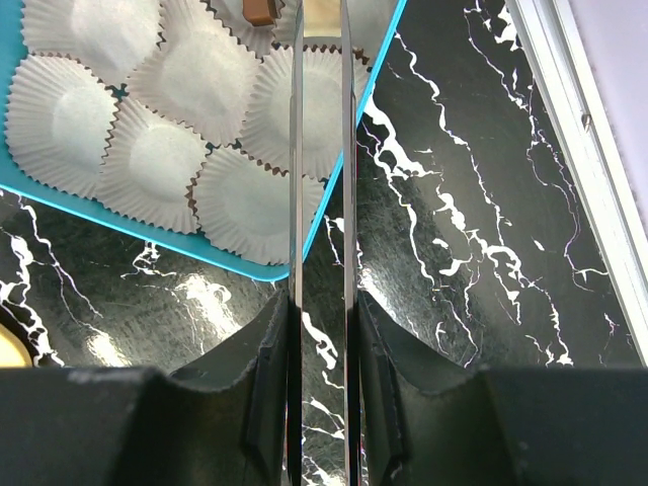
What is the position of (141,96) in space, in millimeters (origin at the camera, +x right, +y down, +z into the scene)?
(-104, -84, 219)

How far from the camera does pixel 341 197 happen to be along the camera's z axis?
0.264m

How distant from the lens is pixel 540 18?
239 millimetres

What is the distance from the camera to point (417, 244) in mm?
273

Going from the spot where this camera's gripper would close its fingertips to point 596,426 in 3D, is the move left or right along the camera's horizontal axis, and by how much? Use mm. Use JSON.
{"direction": "right", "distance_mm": 23}

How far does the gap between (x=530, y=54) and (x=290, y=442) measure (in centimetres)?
25.7

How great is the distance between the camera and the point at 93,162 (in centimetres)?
25.2

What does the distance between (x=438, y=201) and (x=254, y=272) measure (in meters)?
0.131

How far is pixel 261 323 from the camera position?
108mm

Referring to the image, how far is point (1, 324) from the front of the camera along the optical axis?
0.285 meters

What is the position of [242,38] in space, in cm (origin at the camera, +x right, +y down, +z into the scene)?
(-4.8, -11.7, 22.0)

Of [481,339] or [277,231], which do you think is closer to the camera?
[277,231]

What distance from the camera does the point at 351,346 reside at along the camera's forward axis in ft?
0.401

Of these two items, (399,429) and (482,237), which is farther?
(482,237)

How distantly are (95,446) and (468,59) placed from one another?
0.889ft

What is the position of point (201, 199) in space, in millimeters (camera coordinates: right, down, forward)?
(-76, -28, 238)

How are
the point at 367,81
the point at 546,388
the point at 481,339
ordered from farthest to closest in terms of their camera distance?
the point at 481,339
the point at 367,81
the point at 546,388

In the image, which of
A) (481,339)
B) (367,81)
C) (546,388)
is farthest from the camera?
(481,339)

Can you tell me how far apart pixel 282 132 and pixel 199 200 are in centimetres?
6.5

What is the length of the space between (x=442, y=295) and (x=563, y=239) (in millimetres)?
91

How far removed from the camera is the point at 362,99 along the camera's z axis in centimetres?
19.9

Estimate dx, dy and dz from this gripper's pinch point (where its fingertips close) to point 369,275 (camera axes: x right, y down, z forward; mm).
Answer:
(31, 1, 130)

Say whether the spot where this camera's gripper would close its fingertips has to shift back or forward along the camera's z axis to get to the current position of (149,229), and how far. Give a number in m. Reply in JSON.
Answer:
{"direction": "forward", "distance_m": 0.077}

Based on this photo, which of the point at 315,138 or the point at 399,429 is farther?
the point at 315,138

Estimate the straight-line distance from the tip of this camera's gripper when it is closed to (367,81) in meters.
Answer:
0.122

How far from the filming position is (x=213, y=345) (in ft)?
0.957
